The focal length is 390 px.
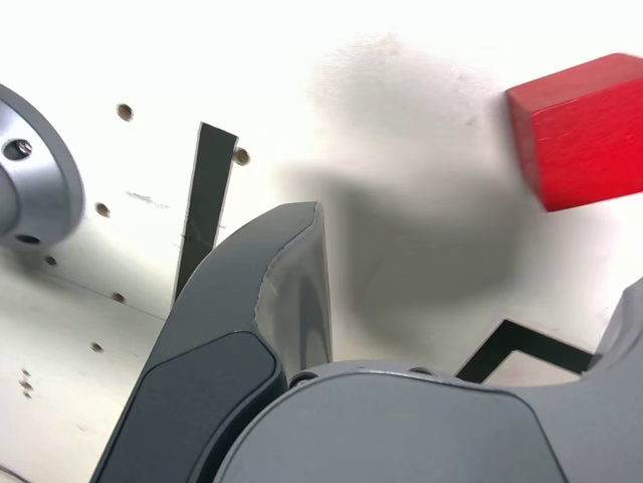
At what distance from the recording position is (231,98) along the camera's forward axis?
0.610 ft

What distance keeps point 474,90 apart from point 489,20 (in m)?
0.026

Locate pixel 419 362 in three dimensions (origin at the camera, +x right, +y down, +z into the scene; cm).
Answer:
(6.5, 7.7, 25.1)

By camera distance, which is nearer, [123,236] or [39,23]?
[39,23]

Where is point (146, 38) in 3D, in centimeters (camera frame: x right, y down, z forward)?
(-7.9, -9.4, 17.9)

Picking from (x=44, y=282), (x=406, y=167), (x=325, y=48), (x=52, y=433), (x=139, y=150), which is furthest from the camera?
(x=52, y=433)

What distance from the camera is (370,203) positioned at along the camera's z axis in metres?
0.201

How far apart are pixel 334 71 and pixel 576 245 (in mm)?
143

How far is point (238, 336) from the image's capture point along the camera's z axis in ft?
0.245

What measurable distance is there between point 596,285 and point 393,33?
6.33 inches

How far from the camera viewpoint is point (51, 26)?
0.185 metres

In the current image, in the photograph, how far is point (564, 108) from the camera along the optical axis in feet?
0.416

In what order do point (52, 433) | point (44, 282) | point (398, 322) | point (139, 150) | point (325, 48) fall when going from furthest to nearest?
point (52, 433) → point (44, 282) → point (398, 322) → point (139, 150) → point (325, 48)

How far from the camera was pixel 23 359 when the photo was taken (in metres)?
0.339

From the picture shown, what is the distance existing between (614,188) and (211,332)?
143mm

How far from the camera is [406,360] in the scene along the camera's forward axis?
0.827 feet

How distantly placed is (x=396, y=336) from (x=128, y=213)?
17.9cm

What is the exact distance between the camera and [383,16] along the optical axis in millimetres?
157

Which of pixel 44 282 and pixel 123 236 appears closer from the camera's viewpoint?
pixel 123 236

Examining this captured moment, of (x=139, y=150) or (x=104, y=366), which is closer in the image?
(x=139, y=150)

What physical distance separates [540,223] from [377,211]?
7.9cm

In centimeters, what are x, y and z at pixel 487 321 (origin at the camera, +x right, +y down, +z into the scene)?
(9.7, 4.6, 22.5)

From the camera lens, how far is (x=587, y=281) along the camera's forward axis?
0.200 m
